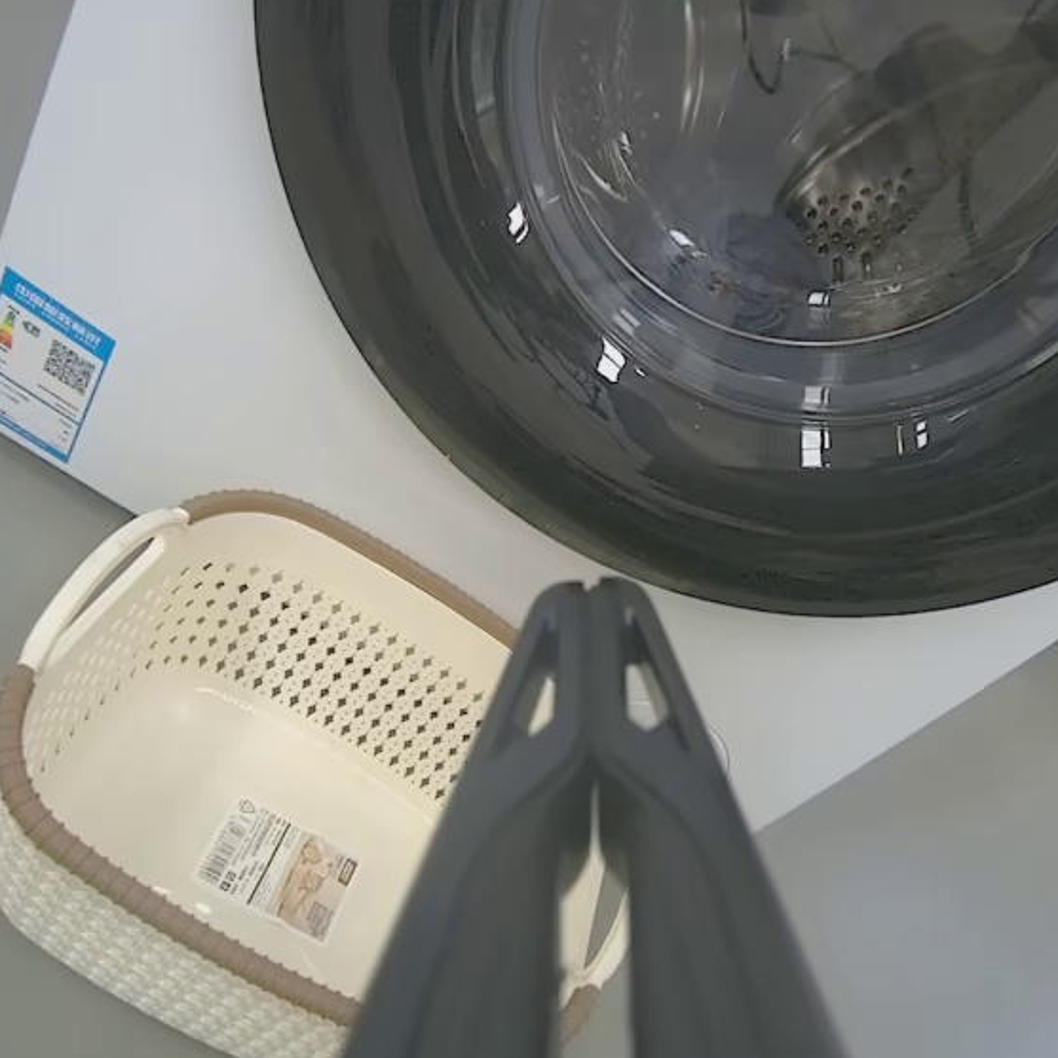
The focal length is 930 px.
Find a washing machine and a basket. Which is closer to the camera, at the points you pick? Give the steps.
Washing machine: at (817, 198), depth: about 41.5 cm
Basket: at (251, 682), depth: about 52.8 cm
Comparison: 41.5 < 52.8
Closer to the camera: washing machine
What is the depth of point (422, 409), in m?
0.437
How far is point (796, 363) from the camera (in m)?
0.452
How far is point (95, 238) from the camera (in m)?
0.442
